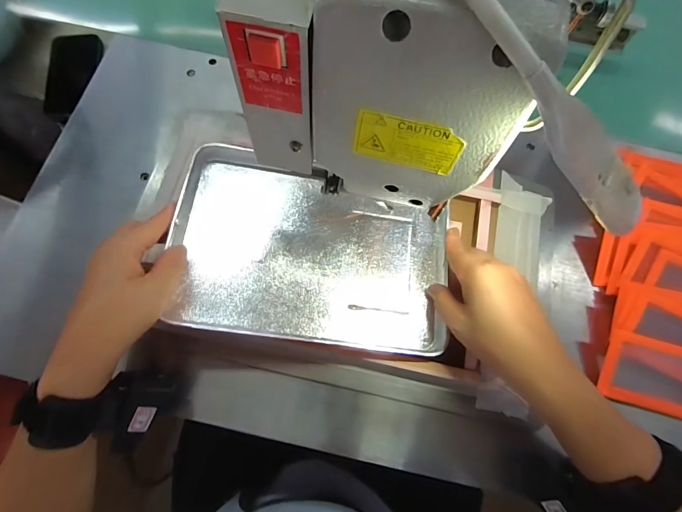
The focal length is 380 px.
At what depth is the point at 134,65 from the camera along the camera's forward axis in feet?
1.618

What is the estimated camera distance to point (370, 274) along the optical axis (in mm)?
374

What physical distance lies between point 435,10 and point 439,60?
2.0 cm

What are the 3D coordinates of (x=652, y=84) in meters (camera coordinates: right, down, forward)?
(0.431, -0.236, 0.521)

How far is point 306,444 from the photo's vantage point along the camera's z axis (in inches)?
13.10

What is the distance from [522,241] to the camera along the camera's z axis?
40.1 centimetres

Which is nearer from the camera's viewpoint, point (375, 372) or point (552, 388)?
point (552, 388)

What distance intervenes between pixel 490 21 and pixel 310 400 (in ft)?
1.018

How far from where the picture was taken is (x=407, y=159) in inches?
8.99

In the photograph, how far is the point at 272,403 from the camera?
0.337 metres

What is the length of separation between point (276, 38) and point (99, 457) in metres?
0.332

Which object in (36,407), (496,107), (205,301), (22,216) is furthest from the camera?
(22,216)

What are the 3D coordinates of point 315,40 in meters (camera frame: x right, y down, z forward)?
(-0.012, -0.101, 0.176)

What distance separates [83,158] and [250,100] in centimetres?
34.6

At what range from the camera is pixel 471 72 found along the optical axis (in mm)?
172

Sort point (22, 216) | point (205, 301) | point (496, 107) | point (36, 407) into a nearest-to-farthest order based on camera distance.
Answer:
point (496, 107) → point (36, 407) → point (205, 301) → point (22, 216)

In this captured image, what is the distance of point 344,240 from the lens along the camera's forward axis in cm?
37.9

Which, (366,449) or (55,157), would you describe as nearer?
(366,449)

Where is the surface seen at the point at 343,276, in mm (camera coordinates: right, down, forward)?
(3, 20, 367)

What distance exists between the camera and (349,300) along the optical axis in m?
0.360

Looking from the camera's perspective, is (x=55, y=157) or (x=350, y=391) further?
(x=55, y=157)

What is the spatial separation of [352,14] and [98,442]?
13.52 inches
